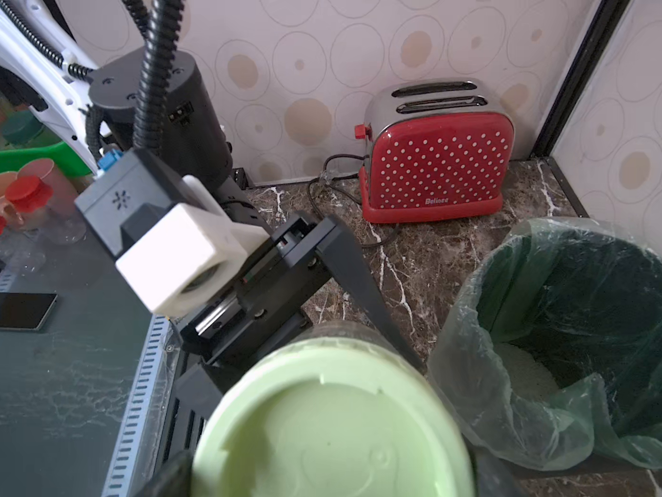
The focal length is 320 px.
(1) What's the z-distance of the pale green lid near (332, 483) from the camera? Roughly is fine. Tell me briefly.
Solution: About 85 mm from the camera.
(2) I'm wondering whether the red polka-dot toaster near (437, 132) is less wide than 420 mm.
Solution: yes
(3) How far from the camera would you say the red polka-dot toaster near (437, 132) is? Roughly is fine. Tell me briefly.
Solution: I'd say 521 mm.
